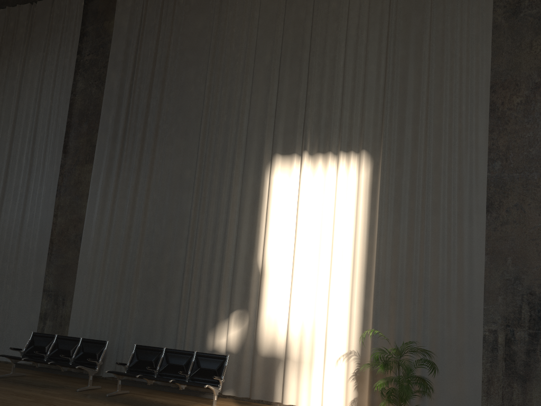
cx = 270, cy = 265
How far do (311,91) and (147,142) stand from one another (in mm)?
3570

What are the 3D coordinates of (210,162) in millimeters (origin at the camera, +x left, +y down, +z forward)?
(1158, -2003, 8964)

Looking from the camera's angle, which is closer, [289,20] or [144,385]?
[144,385]

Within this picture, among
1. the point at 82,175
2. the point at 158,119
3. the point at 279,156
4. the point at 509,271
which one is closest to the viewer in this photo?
the point at 509,271

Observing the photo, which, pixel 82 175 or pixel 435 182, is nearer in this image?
pixel 435 182

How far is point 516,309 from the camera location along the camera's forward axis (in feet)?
22.6

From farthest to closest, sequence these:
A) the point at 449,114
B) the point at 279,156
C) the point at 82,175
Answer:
the point at 82,175
the point at 279,156
the point at 449,114

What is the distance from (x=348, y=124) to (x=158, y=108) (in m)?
4.01

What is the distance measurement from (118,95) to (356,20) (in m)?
5.16

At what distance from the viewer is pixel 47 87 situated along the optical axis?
35.3ft

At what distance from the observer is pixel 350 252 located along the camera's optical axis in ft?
25.5

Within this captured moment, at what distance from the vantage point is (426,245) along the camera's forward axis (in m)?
7.28

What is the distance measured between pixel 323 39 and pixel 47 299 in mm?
7757

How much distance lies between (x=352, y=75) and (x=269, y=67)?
1635 millimetres

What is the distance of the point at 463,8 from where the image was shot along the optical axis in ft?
25.1

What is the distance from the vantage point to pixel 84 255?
9690 mm

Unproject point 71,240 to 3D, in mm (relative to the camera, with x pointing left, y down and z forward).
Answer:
(4336, -544, 10095)

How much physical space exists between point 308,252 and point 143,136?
4388 mm

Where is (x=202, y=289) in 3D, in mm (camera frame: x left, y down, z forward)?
(1266, 437, 8591)

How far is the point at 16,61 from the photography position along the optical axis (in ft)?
37.0

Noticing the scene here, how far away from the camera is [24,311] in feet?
33.1

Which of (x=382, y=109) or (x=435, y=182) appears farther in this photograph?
(x=382, y=109)

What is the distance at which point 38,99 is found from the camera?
1078cm
